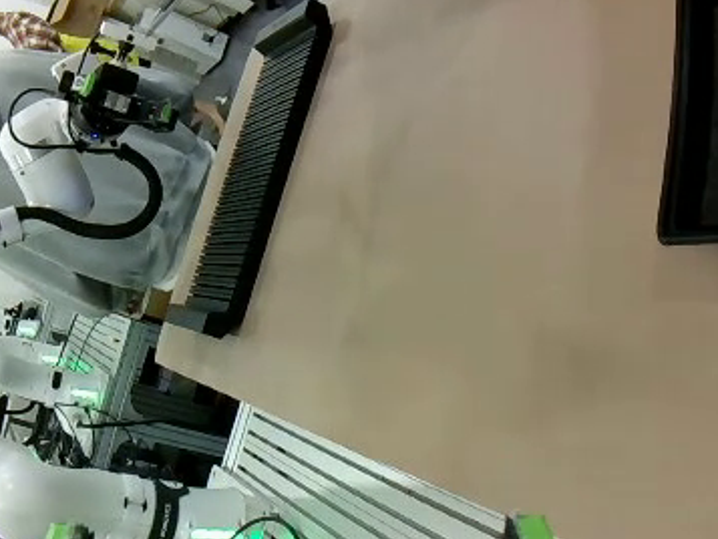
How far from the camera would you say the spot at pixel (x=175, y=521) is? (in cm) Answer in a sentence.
Relative to the camera, the spot at pixel (x=175, y=521) sits at a depth of 96.0 centimetres.
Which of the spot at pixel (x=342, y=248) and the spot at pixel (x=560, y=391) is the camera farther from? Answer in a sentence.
Between the spot at pixel (x=342, y=248) and the spot at pixel (x=560, y=391), the one lying at greater depth is the spot at pixel (x=342, y=248).
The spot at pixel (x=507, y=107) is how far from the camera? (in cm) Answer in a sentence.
The spot at pixel (x=507, y=107) appears at a camera distance of 60.0 centimetres.
